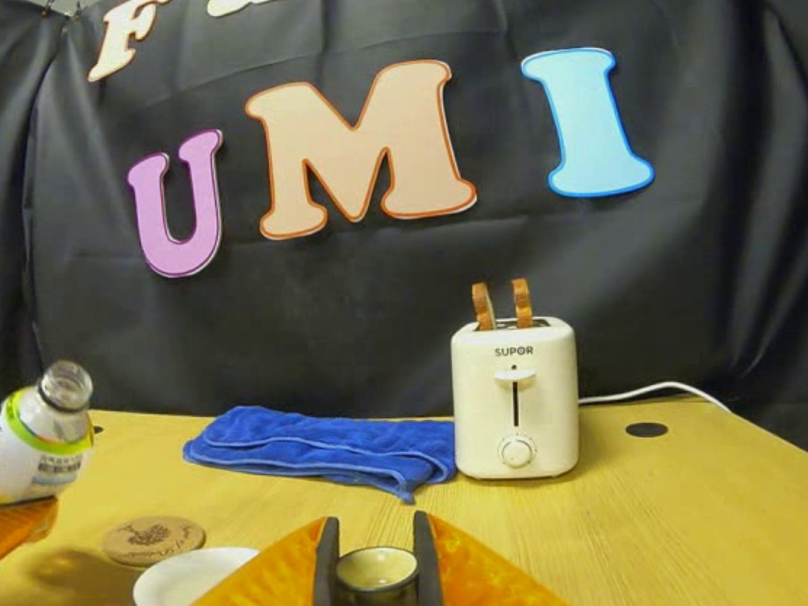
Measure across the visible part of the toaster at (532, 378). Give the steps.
Actual size: about 12.3 cm
Endpoints: (450, 382), (577, 377)
Size in the image = sqrt((577 - 450)^2 + (382 - 377)^2) = 127 px
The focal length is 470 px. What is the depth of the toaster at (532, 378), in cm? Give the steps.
Depth = focal length * actual size / size in the image = 470 * 12.3 / 127 = 45.5 cm
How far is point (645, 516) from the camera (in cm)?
30.5
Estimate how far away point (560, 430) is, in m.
0.41
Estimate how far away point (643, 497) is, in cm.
33.7
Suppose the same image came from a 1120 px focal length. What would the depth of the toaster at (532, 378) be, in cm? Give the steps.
Depth = focal length * actual size / size in the image = 1120 * 12.3 / 127 = 108.5 cm
